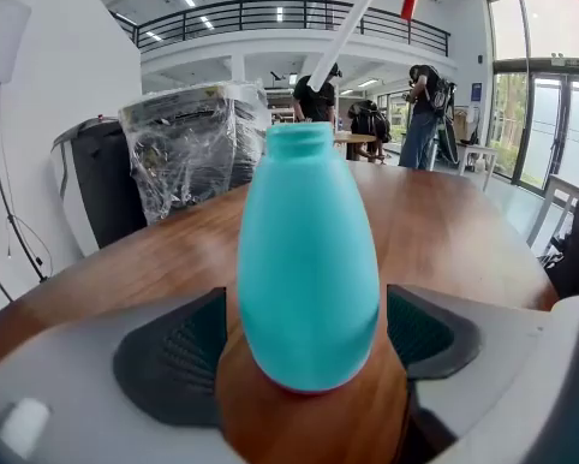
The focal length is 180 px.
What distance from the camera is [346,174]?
62mm

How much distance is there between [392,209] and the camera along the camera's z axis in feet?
0.963

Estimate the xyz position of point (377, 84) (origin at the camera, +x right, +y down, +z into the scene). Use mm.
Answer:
(2378, -3978, 3587)

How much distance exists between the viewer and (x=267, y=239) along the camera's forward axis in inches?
2.48

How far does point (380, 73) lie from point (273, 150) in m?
5.291

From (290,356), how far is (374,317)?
1.53 inches

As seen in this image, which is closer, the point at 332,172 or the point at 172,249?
the point at 332,172

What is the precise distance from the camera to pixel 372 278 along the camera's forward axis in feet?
0.221

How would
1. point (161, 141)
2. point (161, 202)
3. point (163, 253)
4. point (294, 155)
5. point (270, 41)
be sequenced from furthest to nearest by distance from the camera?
point (270, 41) > point (161, 202) > point (161, 141) > point (163, 253) > point (294, 155)

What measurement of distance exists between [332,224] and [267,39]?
4.131m

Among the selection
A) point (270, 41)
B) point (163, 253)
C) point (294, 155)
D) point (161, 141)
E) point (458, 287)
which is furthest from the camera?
point (270, 41)

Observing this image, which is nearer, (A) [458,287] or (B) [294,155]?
(B) [294,155]

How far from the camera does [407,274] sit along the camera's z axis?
0.574 feet

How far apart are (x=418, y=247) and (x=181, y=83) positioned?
5.961m

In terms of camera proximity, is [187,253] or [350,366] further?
[187,253]

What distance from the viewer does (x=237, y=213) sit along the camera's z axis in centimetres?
31.2

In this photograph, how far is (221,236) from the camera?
0.257 meters

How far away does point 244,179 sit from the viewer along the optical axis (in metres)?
0.608

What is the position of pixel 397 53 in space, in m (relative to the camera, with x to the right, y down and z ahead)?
(2.200, -3.662, 2.254)

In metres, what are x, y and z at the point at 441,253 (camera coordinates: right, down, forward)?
(0.195, 0.035, 0.192)

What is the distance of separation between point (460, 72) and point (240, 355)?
585.6cm

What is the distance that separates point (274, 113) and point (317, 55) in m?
1.523

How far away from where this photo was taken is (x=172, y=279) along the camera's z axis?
0.189m
